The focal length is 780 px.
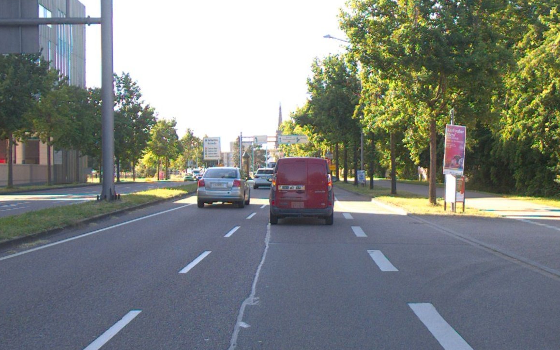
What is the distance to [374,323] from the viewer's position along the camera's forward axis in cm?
777

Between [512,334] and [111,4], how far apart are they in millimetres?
21917

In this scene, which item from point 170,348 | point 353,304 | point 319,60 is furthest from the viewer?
point 319,60

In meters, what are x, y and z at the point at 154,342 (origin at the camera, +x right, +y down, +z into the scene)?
(-1.10, 1.40, 6.96)

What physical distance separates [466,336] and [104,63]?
21.3 m

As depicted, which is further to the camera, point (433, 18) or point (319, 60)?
point (319, 60)

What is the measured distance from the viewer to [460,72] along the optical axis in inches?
1027

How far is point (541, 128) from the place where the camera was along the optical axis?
130 ft

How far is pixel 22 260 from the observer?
12.7 metres

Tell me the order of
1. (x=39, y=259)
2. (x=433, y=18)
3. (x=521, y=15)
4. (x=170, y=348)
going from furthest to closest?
(x=521, y=15) → (x=433, y=18) → (x=39, y=259) → (x=170, y=348)

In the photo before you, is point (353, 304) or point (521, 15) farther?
point (521, 15)

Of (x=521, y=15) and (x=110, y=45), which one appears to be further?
(x=521, y=15)

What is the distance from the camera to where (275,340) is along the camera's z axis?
713cm

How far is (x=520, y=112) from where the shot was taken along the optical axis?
40.5 meters

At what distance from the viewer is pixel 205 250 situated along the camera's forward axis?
14.6 m

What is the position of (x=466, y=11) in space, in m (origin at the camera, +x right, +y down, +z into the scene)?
(6.64, -5.54, 27.49)

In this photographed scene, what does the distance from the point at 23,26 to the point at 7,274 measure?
17517 mm

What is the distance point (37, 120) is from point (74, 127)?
6.06 metres

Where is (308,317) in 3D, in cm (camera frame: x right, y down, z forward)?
(30, 141, 816)

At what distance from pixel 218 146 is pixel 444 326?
65.5 metres

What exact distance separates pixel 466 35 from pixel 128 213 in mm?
12959

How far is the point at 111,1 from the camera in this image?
26562 millimetres

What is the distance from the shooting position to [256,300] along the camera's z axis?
9.02m
